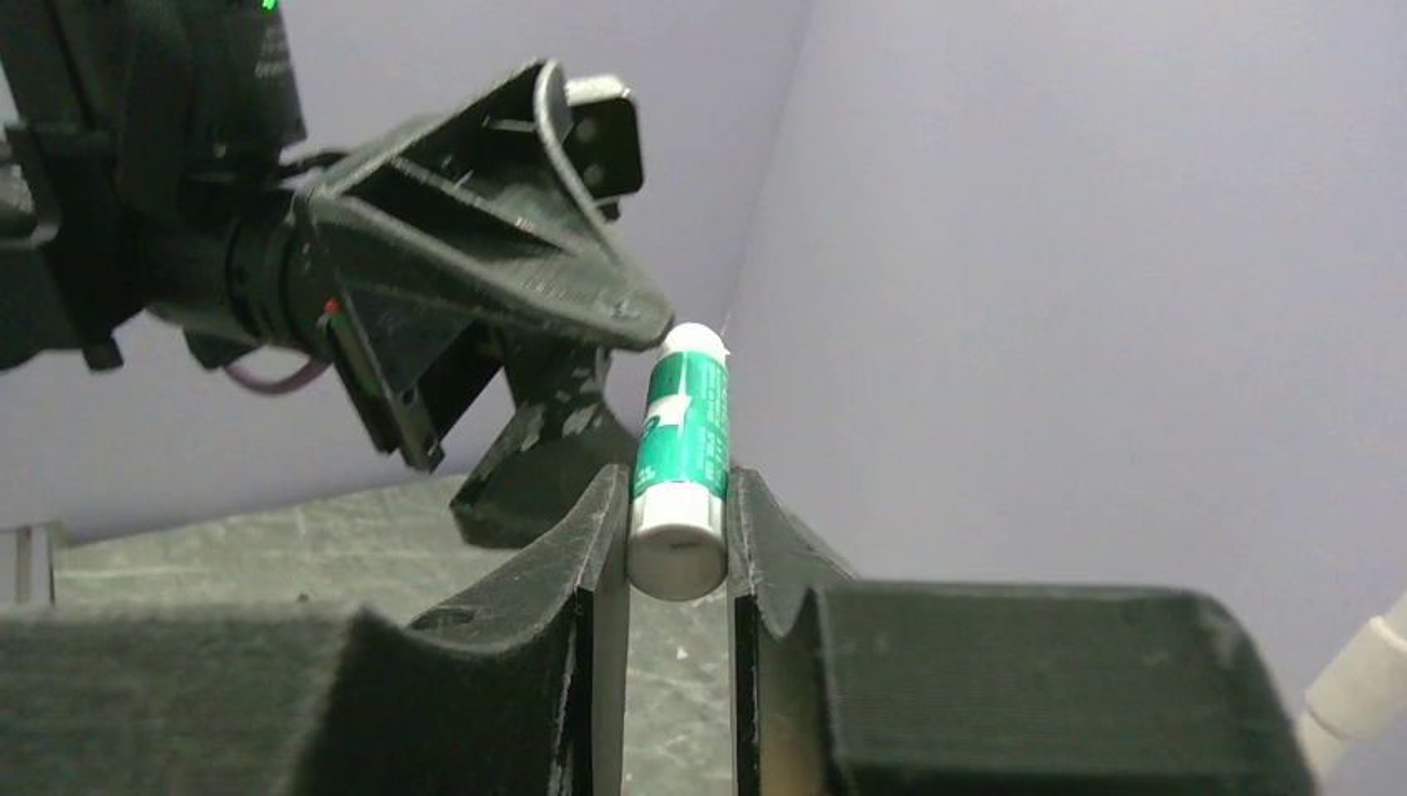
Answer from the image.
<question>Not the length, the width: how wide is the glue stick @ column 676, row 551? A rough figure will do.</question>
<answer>2 centimeters</answer>
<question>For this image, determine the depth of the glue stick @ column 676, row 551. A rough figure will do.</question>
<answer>Approximately 13 centimeters.</answer>
